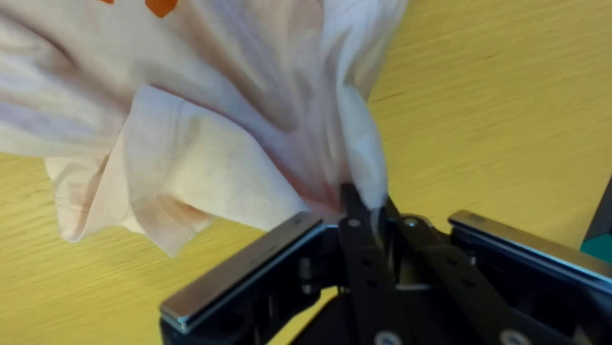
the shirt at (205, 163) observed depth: 18 cm.
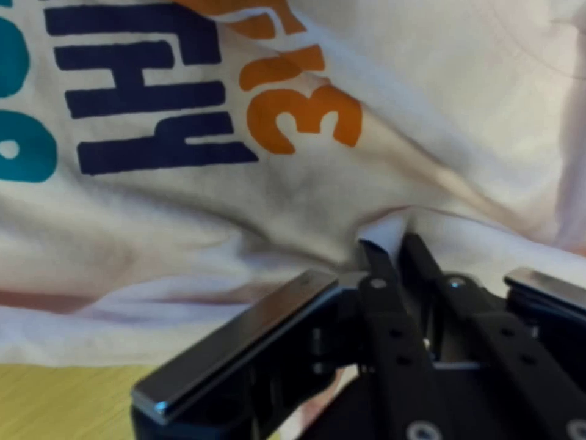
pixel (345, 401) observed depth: 9 cm.
